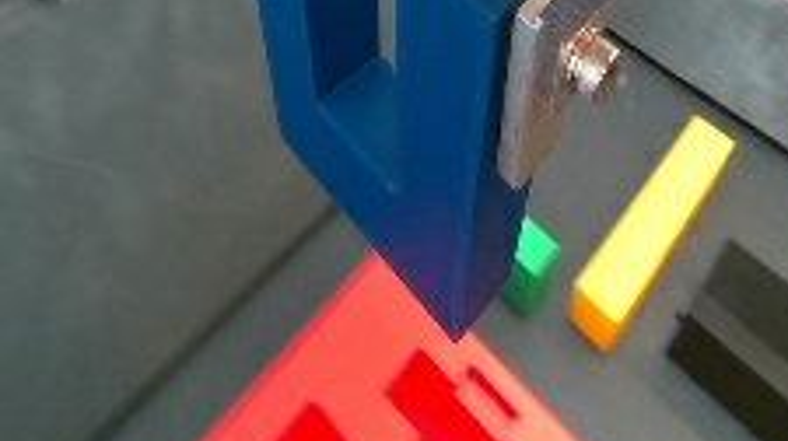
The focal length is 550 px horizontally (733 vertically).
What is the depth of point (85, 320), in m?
0.38
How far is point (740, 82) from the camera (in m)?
0.55
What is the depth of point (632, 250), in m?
0.43
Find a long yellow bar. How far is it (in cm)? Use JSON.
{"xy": [611, 285], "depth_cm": 41.8}
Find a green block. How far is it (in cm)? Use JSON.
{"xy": [530, 281], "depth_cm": 42.0}
